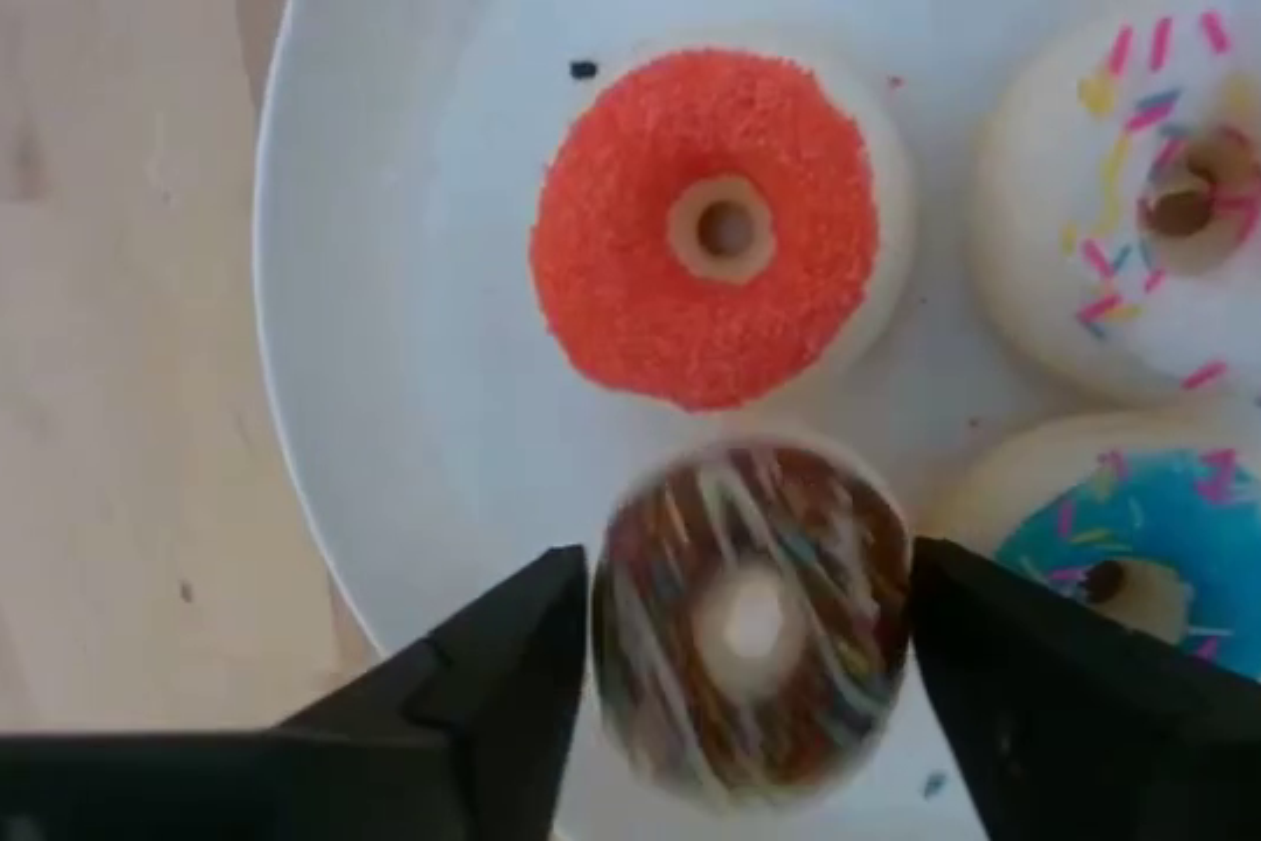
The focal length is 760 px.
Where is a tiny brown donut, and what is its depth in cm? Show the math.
Location: (750, 585)
Endpoints: (594, 622), (900, 622)
Span in pixels = 900 - 594 = 306 px
Physical span ~ 3.8 cm
Distance = focal length * physical span / span in pixels = 760 * 3.8 / 306 = 9.4 cm
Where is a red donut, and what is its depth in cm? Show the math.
Location: (725, 232)
Endpoints: (533, 228), (911, 228)
Span in pixels = 911 - 533 = 378 px
Physical span ~ 4.9 cm
Distance = focal length * physical span / span in pixels = 760 * 4.9 / 378 = 9.9 cm
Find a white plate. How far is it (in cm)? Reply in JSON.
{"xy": [465, 456], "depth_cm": 12.0}
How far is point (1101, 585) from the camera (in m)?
0.102
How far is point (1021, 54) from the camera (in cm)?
9.6
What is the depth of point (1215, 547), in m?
0.095
